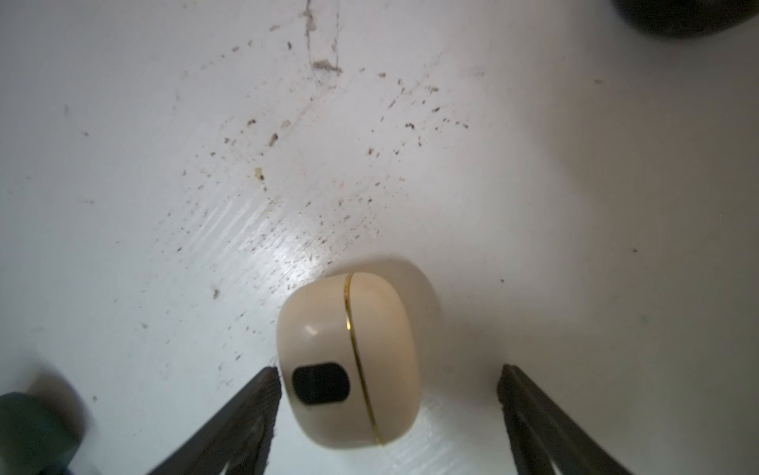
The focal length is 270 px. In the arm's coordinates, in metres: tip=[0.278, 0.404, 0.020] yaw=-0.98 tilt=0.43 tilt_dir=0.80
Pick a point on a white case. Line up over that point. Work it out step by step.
White case: at (349, 361)
Spot straight below the gripper: (386, 382)
Error right in the image ≈ -0.010 m
Error up in the image ≈ 0.014 m
Image right, in the arm's axes = (cos(yaw), sin(yaw)) = (cos(-0.98), sin(-0.98)) = (0.557, -0.830)
Image up, in the arm's axes = (-sin(yaw), cos(yaw)) = (0.830, 0.557)
Move = error right × image right + error up × image up = -0.010 × (0.557, -0.830) + 0.014 × (0.830, 0.557) = (0.006, 0.016) m
Target = tip + move = (0.278, 0.404) + (0.006, 0.016) = (0.284, 0.420) m
Distance to move = √(0.006² + 0.016²) = 0.017 m
Lined up before the move (within 0.02 m)? 0.017 < 0.02, so yes
